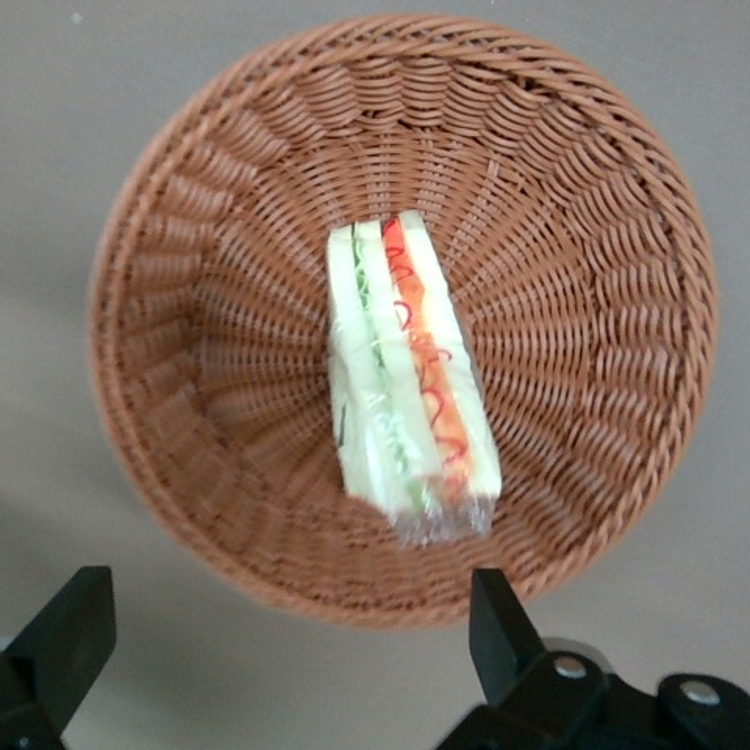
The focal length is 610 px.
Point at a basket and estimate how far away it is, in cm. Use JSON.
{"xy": [197, 235], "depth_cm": 30.1}
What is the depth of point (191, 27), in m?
0.296
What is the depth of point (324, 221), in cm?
31.0
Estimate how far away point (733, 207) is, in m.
0.309
